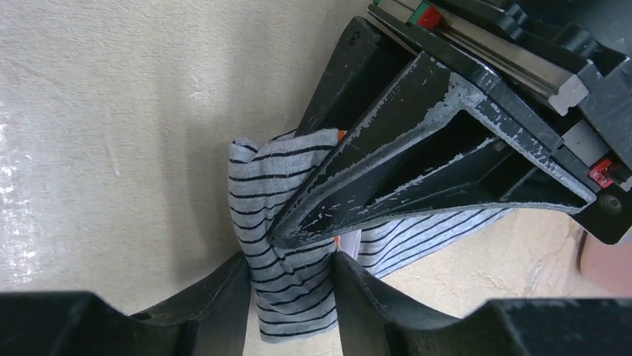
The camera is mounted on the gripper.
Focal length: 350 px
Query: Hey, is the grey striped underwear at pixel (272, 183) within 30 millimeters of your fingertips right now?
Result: No.
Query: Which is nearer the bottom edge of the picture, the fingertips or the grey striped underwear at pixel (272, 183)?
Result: The fingertips.
